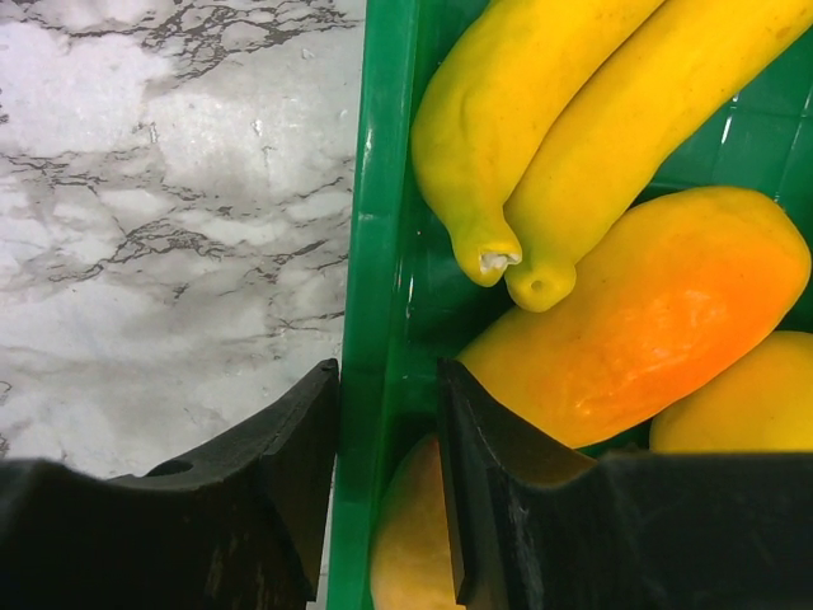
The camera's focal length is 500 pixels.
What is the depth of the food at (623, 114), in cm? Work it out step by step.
Physical size ≈ 3.2 cm
Edges: (588, 82), (667, 154)
Size in the image = √((667 − 588)² + (154 − 82)²) = 107 px
Depth = focal length × physical size / size in the image = 500 × 3.2 / 107 = 15.0 cm
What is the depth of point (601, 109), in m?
0.14
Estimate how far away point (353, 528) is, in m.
0.15
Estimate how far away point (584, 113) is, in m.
0.14
